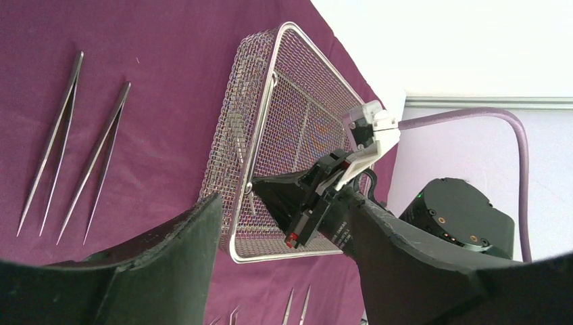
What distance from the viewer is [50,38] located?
19.3 centimetres

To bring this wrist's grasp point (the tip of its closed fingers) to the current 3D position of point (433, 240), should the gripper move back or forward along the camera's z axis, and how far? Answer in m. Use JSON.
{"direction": "back", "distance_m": 0.064}

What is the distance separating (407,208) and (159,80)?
23.7cm

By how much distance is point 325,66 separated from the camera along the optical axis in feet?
1.206

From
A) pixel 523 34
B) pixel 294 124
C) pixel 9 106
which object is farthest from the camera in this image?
pixel 523 34

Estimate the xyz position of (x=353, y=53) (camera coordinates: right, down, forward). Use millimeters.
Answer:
(131, -219, 578)

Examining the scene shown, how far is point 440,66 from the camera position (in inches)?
29.43

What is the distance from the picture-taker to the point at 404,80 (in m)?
0.864

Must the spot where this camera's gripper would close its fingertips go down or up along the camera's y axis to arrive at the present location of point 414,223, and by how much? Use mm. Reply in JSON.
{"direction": "down", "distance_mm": 25}

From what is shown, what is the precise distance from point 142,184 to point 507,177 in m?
0.915

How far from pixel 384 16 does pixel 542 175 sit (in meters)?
0.598

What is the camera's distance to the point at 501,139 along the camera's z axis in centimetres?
82.7

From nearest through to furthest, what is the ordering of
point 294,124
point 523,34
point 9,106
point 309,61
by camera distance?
point 9,106 → point 309,61 → point 294,124 → point 523,34

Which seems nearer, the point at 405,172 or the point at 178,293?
the point at 178,293

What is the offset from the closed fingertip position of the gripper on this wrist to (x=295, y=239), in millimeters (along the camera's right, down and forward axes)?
(9, 58, 141)

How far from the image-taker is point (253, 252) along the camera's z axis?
310mm

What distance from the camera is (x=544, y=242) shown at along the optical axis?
72.7cm

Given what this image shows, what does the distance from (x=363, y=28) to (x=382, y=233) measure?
60.4cm

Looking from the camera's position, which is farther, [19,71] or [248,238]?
[248,238]

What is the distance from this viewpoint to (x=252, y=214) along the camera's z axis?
1.266 ft

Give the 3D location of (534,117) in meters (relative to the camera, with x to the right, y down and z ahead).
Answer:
(0.683, -0.128, 0.797)

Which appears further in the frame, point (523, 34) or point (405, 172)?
point (405, 172)

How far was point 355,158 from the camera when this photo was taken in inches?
9.89

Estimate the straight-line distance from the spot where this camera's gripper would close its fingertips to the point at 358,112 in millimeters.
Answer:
116

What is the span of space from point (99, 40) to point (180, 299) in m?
0.214

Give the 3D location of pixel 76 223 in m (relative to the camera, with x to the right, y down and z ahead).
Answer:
(-0.162, 0.046, 0.221)

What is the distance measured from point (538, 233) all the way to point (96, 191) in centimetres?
95.5
